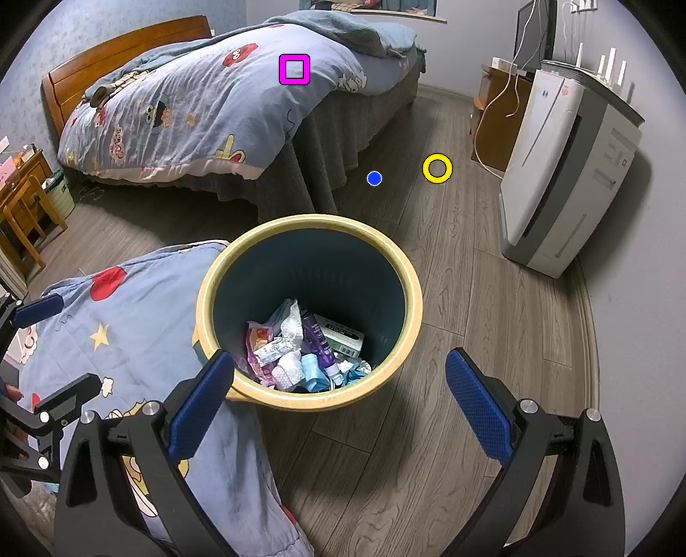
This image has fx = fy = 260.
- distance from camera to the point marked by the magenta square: 0.287 m
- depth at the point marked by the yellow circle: 0.978 m
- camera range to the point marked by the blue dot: 0.902 m
